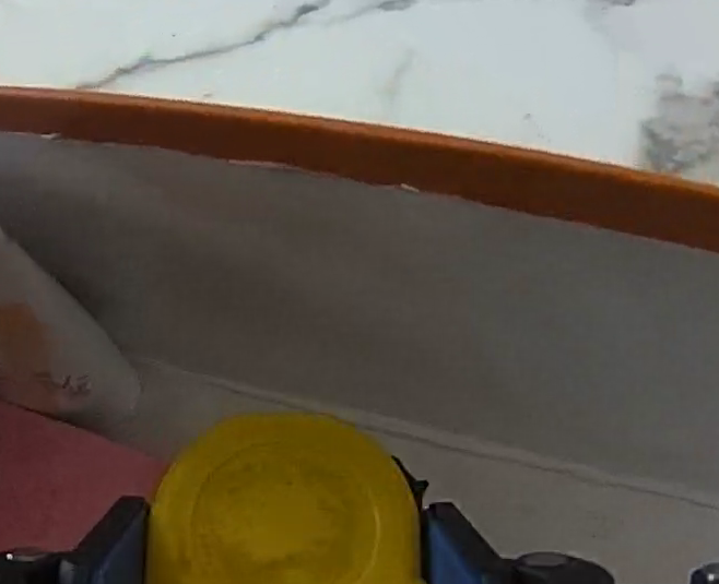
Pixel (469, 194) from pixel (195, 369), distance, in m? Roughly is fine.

0.13

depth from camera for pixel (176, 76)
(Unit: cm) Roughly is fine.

30

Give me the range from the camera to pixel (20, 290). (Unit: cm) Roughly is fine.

16

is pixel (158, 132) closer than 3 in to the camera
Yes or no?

No

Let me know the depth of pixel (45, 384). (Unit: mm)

190

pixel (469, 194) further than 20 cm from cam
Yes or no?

No

